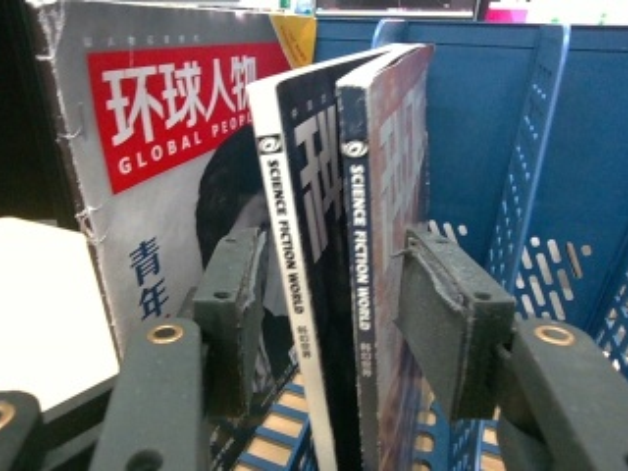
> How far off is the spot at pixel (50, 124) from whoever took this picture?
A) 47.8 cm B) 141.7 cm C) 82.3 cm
B
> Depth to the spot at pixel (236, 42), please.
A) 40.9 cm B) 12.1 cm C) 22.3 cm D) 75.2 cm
C
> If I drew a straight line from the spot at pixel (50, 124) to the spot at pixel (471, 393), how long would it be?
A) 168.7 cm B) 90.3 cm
A
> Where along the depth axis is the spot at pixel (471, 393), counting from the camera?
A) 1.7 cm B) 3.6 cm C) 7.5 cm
C
